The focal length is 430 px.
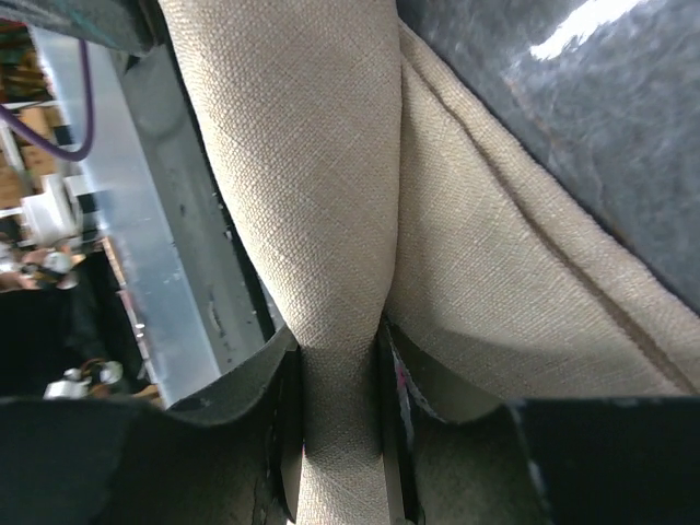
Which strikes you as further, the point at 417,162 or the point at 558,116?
the point at 417,162

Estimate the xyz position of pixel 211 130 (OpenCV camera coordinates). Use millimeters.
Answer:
(-33, -32, 104)

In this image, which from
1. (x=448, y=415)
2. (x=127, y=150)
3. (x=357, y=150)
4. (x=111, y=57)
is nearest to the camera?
(x=448, y=415)

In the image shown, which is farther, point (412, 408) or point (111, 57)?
point (111, 57)

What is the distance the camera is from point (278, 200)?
104mm

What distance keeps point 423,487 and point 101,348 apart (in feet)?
3.225

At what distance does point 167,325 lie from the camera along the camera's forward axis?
470mm

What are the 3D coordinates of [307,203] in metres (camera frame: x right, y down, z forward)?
(-0.010, -0.014, 0.104)

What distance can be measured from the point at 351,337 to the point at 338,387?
0.014 metres

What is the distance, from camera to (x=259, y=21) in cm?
9.4

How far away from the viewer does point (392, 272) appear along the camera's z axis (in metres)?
0.123

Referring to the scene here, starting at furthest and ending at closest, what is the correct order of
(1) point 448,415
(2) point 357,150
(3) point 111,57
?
1. (3) point 111,57
2. (2) point 357,150
3. (1) point 448,415

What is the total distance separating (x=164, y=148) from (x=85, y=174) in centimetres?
45.4

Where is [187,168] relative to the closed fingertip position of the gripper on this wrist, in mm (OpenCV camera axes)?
(-99, -80, 120)

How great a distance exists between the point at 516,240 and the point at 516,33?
1.71 inches

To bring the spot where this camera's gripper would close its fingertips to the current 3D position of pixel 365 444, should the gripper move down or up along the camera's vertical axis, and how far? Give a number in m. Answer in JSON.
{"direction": "down", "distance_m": 0.031}

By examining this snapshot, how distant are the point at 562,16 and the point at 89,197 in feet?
2.395

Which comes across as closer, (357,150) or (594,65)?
(594,65)

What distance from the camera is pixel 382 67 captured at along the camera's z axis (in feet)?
0.337

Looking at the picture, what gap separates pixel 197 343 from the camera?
382 mm

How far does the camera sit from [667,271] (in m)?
0.077

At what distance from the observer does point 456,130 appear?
0.103 metres

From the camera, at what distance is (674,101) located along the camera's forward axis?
69mm

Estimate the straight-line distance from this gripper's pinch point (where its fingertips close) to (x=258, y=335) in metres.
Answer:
0.126

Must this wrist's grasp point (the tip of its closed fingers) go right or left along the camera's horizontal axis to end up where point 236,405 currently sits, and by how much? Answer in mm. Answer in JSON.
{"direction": "left", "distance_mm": 18}

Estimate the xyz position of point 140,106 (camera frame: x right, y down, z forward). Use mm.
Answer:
(-148, -112, 302)

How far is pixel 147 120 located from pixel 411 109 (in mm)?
256
